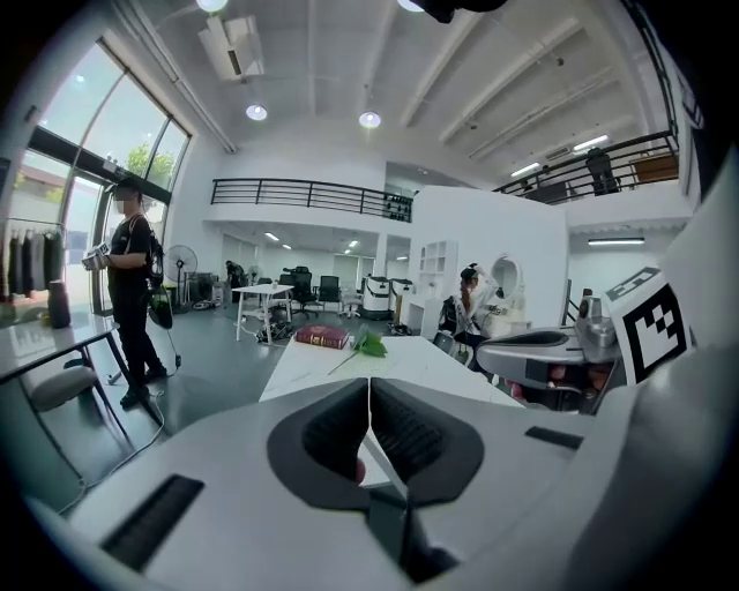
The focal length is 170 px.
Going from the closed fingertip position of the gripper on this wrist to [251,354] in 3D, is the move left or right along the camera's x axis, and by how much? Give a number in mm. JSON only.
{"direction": "left", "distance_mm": 1469}

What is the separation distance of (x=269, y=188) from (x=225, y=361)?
4595 millimetres

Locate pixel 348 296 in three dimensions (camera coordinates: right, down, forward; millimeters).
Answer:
(-484, 150, 4341)

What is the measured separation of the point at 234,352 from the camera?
185.8 centimetres

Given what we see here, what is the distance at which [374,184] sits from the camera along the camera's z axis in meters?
4.89

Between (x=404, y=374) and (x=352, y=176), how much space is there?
18.296 feet

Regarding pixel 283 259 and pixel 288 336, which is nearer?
pixel 288 336

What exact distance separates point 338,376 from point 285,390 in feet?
0.54

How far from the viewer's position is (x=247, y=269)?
6545 millimetres

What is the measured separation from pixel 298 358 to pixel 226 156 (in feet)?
21.66

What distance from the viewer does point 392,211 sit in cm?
510.3

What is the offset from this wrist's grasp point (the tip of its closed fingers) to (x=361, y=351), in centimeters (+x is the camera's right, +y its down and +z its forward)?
(-3.1, 20.1, 59.0)

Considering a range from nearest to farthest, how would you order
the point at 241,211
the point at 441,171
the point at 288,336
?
the point at 288,336
the point at 241,211
the point at 441,171

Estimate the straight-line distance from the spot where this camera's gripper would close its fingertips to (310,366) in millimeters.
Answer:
526

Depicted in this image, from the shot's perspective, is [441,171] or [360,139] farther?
[441,171]

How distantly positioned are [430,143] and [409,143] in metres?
0.86

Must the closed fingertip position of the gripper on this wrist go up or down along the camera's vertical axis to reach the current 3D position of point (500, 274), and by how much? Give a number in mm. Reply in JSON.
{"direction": "up", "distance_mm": 289}

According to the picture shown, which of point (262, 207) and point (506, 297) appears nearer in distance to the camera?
point (506, 297)

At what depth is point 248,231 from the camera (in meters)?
5.18

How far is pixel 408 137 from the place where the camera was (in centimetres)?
483.8

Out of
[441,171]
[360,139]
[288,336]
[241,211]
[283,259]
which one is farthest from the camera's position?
[283,259]

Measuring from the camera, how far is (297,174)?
427.9 centimetres

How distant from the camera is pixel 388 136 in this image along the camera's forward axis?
185.70 inches

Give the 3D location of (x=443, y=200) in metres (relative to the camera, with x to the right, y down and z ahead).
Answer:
(1.722, -2.027, 3.511)

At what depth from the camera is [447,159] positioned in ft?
17.10

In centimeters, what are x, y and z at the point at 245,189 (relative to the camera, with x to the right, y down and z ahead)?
(-343.8, -282.9, 394.5)

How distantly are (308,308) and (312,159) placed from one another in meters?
4.39
